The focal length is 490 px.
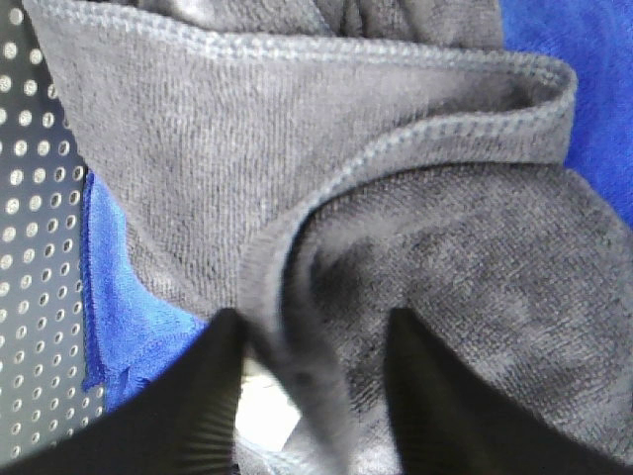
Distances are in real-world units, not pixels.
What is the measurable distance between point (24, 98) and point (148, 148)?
6.5cm

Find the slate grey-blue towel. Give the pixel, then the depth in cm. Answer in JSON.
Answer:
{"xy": [396, 177], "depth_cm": 11.9}

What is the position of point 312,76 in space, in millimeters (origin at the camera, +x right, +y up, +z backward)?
(-1, 32, -112)

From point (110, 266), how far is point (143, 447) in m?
0.165

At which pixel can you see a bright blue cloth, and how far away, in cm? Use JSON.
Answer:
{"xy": [129, 327], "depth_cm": 23.2}

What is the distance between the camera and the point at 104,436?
6.6 cm

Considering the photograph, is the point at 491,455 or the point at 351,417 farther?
the point at 351,417

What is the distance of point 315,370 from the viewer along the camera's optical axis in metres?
0.127

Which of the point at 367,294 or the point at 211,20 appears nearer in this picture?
the point at 211,20

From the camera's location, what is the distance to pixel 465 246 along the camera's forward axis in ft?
0.425

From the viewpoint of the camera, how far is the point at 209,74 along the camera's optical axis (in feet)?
0.364

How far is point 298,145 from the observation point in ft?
0.385

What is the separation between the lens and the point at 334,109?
0.378 feet

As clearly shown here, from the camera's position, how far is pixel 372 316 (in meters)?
0.134

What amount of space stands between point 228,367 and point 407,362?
0.117 ft

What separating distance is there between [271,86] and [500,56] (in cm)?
6.0

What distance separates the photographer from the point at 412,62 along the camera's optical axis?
0.386 ft

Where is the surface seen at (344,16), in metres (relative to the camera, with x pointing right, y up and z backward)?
(0.008, 0.053, -0.132)

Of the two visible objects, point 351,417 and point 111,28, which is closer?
point 111,28
